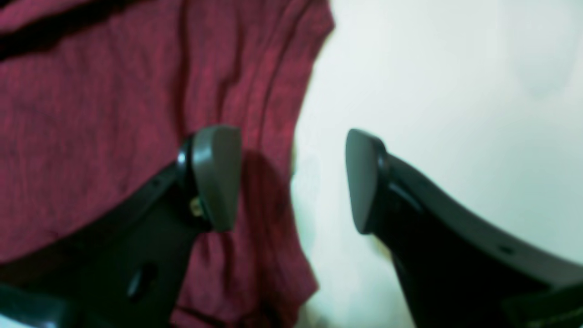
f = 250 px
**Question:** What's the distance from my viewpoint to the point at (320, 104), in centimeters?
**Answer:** 13.0 cm

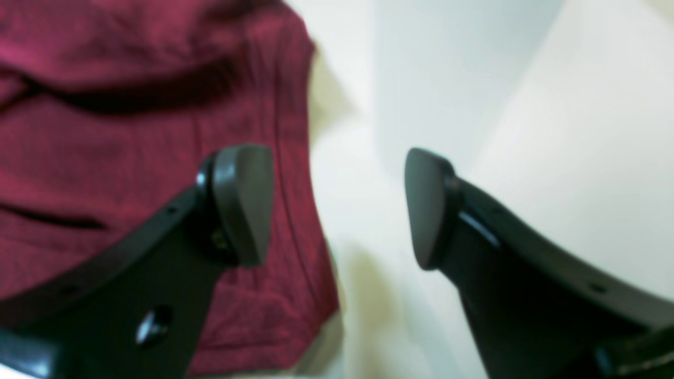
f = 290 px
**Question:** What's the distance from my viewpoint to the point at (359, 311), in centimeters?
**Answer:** 16.9 cm

